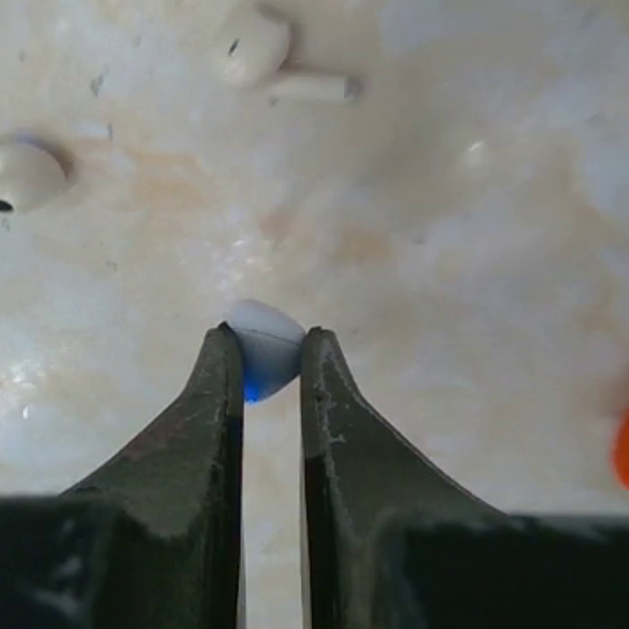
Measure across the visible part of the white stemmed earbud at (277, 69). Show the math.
True size ≈ 2.5 cm
Edges: (224, 23), (312, 100)
Apparent size = √((312 - 224)² + (100 - 23)²) = 117 px
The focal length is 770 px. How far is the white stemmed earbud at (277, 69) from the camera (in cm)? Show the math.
Depth = focal length · true size / apparent size = 770 · 2.5 / 117 = 16.5 cm
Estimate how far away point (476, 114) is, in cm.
17.1
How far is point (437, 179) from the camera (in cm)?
17.8
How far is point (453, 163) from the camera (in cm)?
17.6
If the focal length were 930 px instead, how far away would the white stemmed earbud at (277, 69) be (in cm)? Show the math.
Depth = focal length · true size / apparent size = 930 · 2.5 / 117 = 19.9 cm
